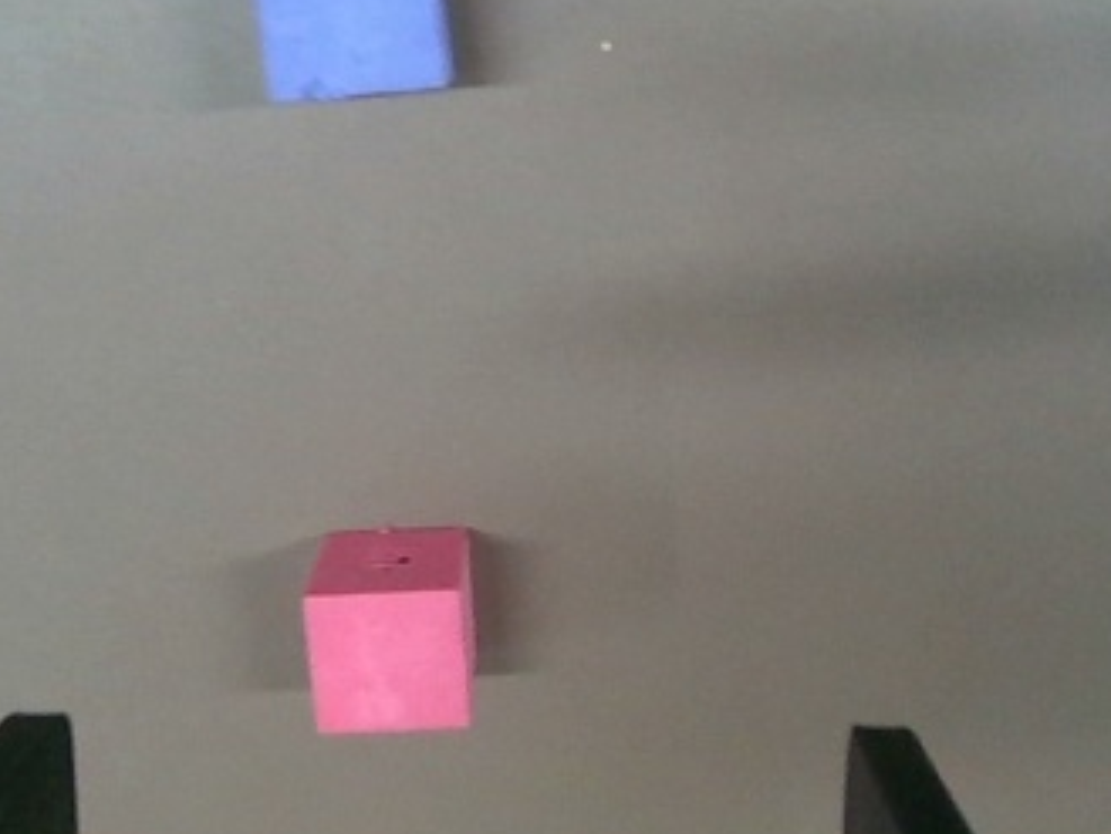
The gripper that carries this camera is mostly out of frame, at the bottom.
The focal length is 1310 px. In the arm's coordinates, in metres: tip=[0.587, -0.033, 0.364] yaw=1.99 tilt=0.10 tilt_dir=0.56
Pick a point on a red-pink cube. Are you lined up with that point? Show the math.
Red-pink cube: pixel (390, 633)
Where the gripper would land: (505, 285)
Offset right in the image: about -0.046 m
Offset up in the image: about -0.126 m
Image right, in the arm's axes = (cos(yaw), sin(yaw)) = (cos(1.99), sin(1.99)) = (-0.407, 0.913)
Image up, in the arm's axes = (-sin(yaw), cos(yaw)) = (-0.913, -0.407)
Move = offset right * image right + offset up * image up = -0.046 * (-0.407, 0.913) + (-0.126) * (-0.913, -0.407) = (0.134, 0.009) m
Target = tip + move = (0.587, -0.033) + (0.134, 0.009) = (0.721, -0.024) m
Distance to move = sqrt(0.134^2 + 0.009^2) = 0.134 m
Lined up (within 0.02 m)? 0.134 >= 0.02, so no
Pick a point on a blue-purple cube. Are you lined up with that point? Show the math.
Blue-purple cube: pixel (349, 8)
Where the gripper would land: (505, 285)
Offset right in the image: about -0.050 m
Offset up in the image: about 0.107 m
Image right, in the arm's axes = (cos(yaw), sin(yaw)) = (cos(1.99), sin(1.99)) = (-0.407, 0.913)
Image up, in the arm's axes = (-sin(yaw), cos(yaw)) = (-0.913, -0.407)
Move = offset right * image right + offset up * image up = -0.050 * (-0.407, 0.913) + 0.107 * (-0.913, -0.407) = (-0.077, -0.089) m
Target = tip + move = (0.587, -0.033) + (-0.077, -0.089) = (0.510, -0.122) m
Distance to move = sqrt((-0.077)^2 + (-0.089)^2) = 0.118 m
Lined up (within 0.02 m)? 0.118 >= 0.02, so no
